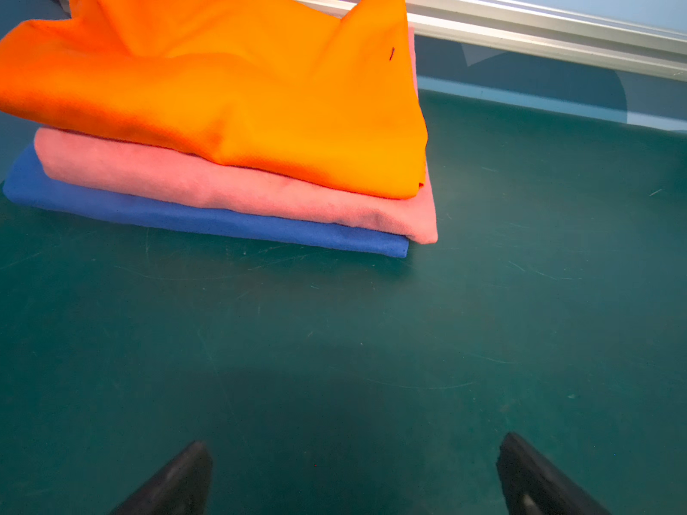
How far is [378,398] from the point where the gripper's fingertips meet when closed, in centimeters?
6.5

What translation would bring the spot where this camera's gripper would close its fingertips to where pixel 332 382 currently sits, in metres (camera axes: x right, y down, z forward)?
(-0.009, 0.010, 0.063)

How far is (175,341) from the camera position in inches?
6.30

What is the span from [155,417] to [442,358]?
0.503 feet

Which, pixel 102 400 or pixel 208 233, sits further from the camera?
pixel 208 233

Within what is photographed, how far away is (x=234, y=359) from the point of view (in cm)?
15.7

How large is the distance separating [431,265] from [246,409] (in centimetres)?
14.4

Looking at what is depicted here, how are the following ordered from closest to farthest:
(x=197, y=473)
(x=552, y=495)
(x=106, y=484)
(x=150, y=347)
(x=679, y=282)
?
(x=552, y=495) → (x=197, y=473) → (x=106, y=484) → (x=150, y=347) → (x=679, y=282)

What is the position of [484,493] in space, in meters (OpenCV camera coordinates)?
(0.068, 0.107, 0.133)

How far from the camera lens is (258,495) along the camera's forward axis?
0.126 metres

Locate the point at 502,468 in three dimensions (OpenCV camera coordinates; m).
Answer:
(0.049, 0.061, 0.084)

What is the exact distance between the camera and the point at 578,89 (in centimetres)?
34.6

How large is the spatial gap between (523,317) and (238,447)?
0.186 metres

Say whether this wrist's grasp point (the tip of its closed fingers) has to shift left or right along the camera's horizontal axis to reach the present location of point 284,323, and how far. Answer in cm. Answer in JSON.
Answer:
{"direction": "left", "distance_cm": 3.7}

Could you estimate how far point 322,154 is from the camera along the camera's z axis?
154 millimetres

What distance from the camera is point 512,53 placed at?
32.1 cm

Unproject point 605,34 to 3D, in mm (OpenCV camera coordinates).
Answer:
(256, -203, 279)

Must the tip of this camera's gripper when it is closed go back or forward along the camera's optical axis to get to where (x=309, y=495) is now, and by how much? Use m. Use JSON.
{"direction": "forward", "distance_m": 0.035}

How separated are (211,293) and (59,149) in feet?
0.328

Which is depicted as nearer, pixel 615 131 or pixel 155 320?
pixel 155 320

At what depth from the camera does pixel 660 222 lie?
0.852 feet

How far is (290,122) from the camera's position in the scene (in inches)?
6.14

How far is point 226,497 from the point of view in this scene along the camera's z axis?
12.5cm

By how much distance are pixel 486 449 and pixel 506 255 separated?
0.428 ft

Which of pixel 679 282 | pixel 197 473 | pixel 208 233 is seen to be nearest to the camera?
pixel 197 473

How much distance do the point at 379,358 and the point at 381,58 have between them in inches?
7.41

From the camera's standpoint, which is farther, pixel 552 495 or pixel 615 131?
pixel 615 131
